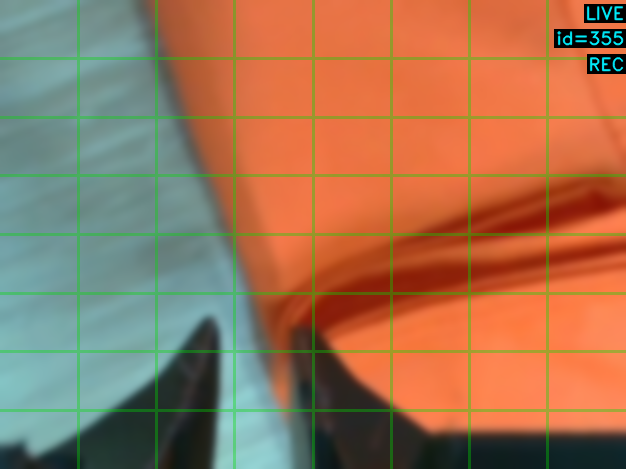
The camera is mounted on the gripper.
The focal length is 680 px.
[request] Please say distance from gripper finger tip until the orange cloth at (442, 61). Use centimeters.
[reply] 8.1
